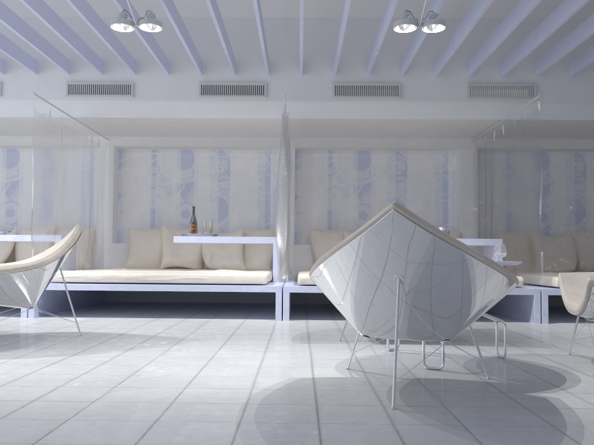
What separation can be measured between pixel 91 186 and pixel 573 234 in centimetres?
566

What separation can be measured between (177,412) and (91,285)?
3368 mm

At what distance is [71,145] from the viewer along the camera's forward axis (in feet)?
19.9

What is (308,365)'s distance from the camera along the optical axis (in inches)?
118

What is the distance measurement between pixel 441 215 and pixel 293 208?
1835 mm

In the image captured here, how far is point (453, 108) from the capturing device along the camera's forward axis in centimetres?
624

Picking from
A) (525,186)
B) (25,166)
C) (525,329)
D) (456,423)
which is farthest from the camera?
(25,166)

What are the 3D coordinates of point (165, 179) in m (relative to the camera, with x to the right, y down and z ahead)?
(-1.64, -0.54, 7.42)

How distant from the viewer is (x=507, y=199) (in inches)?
236

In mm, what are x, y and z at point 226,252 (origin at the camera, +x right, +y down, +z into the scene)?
(-821, 346, 6947)

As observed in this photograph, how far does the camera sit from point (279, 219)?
527 cm

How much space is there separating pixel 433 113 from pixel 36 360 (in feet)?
15.1

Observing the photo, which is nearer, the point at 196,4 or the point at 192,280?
the point at 192,280

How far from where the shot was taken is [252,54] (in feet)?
20.6

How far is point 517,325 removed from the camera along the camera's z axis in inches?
194

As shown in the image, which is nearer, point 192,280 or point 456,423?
point 456,423

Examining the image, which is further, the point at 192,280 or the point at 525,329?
the point at 192,280

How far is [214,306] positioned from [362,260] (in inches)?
175

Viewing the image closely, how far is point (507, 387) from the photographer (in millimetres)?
2530

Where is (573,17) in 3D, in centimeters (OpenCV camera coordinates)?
(289, -214, 629)

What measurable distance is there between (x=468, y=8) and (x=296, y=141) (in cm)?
240

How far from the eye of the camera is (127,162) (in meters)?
7.44

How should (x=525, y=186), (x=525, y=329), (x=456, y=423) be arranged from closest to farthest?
(x=456, y=423)
(x=525, y=329)
(x=525, y=186)
